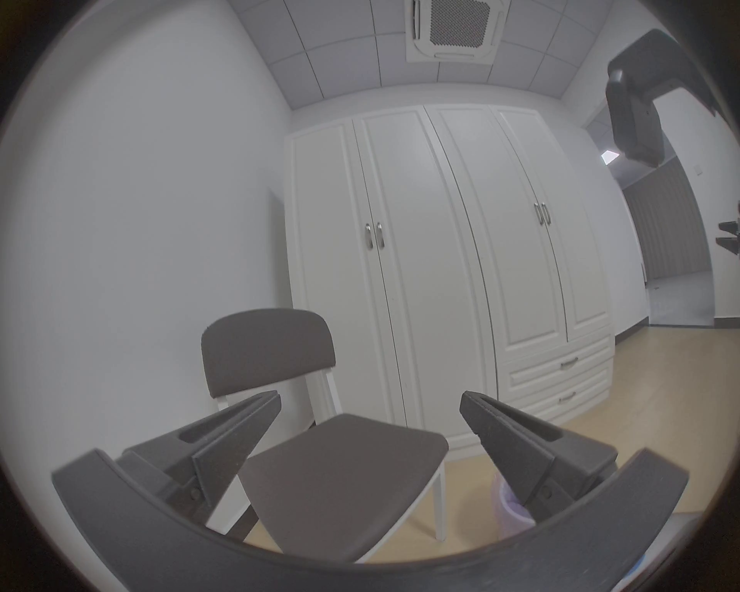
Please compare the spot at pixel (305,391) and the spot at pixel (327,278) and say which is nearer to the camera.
The spot at pixel (327,278) is nearer the lens.
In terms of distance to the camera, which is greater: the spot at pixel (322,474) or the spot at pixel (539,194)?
The spot at pixel (539,194) is the more distant one.
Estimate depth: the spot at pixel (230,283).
Approximately 0.74 meters.
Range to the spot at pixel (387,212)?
0.80 meters from the camera.
